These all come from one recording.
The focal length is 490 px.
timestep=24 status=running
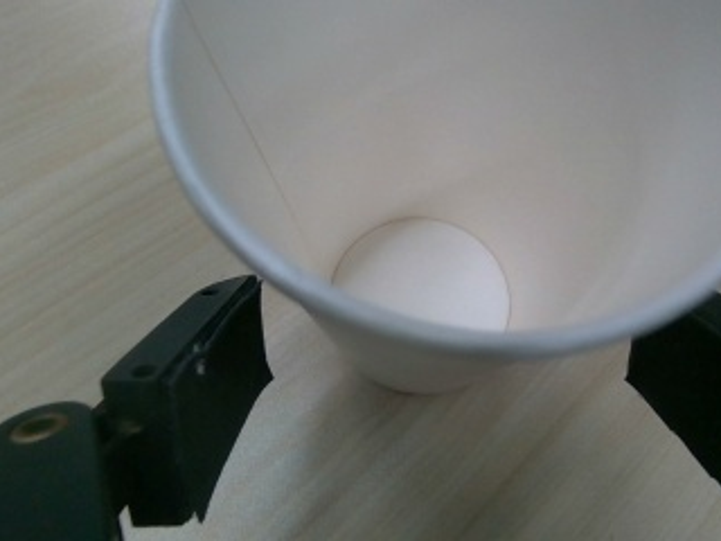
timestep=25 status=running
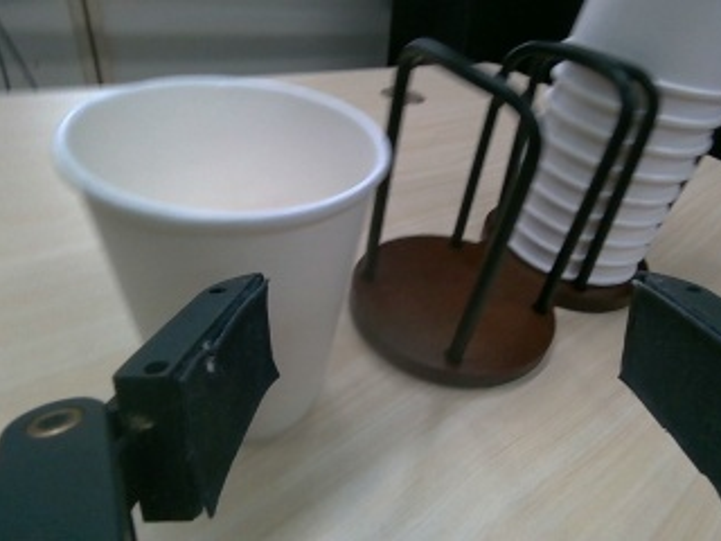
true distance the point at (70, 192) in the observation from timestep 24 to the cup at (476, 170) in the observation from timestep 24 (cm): 14.4
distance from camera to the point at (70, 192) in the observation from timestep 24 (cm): 18.3
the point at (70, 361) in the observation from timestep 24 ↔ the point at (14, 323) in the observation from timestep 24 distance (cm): 2.4
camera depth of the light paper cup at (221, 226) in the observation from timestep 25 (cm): 11.0
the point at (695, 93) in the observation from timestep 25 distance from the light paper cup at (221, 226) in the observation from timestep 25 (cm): 20.7
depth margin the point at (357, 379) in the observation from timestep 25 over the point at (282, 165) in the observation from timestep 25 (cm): 2.8
